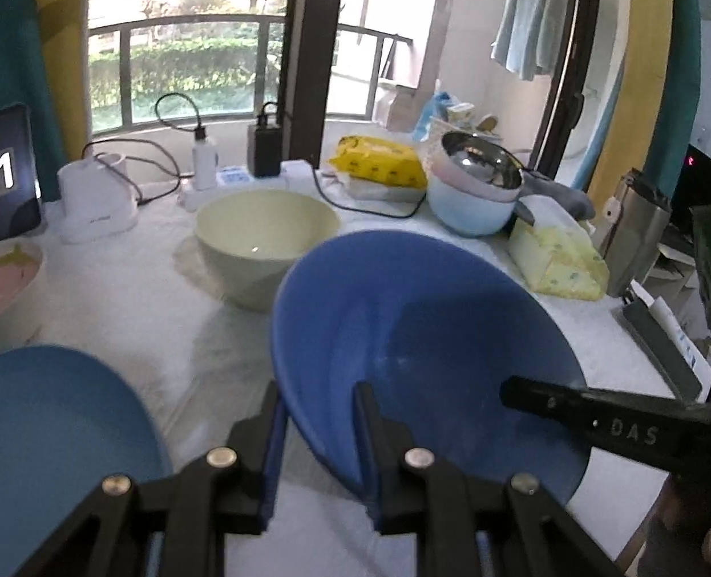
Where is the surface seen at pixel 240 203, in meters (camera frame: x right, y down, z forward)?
(-0.102, -0.077, 0.296)

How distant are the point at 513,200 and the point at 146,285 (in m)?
0.411

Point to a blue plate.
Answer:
(23, 462)

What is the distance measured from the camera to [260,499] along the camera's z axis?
0.067 m

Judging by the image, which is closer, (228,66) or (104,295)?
(104,295)

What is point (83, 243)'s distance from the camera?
29.7cm

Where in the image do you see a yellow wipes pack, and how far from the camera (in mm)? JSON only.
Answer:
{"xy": [377, 166], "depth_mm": 461}

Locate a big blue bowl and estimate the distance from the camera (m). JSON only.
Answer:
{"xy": [434, 348], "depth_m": 0.215}

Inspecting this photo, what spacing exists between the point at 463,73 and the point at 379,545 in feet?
8.596

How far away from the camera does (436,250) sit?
0.212 m

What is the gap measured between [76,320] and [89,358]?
0.097m

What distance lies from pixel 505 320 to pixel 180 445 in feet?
0.698

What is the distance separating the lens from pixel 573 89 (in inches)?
30.34

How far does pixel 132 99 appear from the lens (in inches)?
54.02

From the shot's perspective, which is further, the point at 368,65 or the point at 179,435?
the point at 368,65

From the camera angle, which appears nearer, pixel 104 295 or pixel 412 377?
pixel 412 377

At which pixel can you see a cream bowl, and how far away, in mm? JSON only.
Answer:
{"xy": [263, 240], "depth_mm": 317}

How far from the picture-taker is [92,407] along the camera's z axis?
155mm

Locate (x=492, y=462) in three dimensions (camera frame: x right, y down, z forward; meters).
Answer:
(0.077, 0.093, 0.164)

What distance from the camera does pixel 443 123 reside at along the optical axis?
49.8cm

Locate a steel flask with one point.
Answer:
(645, 228)

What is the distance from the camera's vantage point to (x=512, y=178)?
403 millimetres
